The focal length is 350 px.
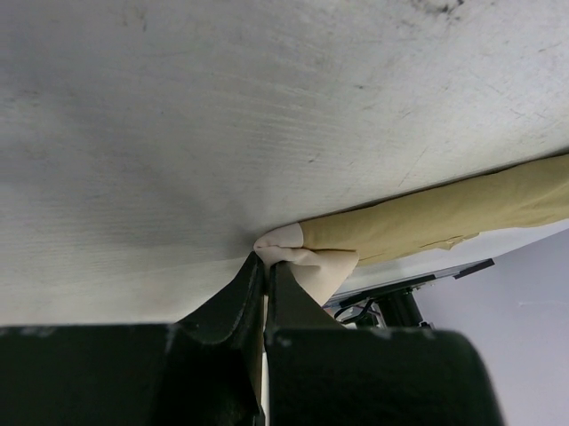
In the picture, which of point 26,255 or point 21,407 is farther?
point 26,255

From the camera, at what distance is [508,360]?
0.729 metres

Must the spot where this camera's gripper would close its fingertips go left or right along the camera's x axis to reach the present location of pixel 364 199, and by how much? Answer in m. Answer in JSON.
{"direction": "right", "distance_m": 0.037}

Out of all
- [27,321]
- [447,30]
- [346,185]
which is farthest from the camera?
[27,321]

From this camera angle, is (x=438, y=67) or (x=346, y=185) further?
(x=346, y=185)

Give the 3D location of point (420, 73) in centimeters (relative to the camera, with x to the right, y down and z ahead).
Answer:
(2.9, -3.0, 7.3)

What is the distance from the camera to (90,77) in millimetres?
50

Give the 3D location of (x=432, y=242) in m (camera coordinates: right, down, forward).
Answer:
(0.085, 0.015, 0.198)

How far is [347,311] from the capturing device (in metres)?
0.601

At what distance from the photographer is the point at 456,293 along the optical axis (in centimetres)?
81.5

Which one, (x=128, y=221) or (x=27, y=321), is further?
(x=27, y=321)

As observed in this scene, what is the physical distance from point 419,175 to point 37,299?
0.486ft

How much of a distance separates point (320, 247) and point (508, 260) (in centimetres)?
75.0

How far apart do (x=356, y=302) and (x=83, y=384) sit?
21.58 inches

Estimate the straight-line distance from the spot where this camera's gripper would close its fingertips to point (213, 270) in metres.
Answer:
0.031

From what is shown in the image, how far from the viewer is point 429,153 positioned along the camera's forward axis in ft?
0.373

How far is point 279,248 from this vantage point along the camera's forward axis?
0.133m

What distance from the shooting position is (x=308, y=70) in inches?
2.45

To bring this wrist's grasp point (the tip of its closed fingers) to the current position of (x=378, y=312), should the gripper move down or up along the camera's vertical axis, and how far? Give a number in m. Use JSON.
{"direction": "down", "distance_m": 0.145}

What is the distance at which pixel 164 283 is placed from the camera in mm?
158

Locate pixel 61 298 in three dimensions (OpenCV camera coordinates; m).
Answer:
(-0.086, 0.032, 0.134)

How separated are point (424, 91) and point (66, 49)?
0.230 feet

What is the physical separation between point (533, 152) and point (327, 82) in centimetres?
12.6

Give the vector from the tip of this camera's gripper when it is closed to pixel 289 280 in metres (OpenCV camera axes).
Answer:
(0.007, 0.002, -0.043)

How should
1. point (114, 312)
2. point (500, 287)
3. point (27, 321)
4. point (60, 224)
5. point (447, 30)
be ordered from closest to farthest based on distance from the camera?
1. point (447, 30)
2. point (60, 224)
3. point (27, 321)
4. point (114, 312)
5. point (500, 287)

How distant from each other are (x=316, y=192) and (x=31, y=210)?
0.076 m

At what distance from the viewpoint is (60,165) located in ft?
0.213
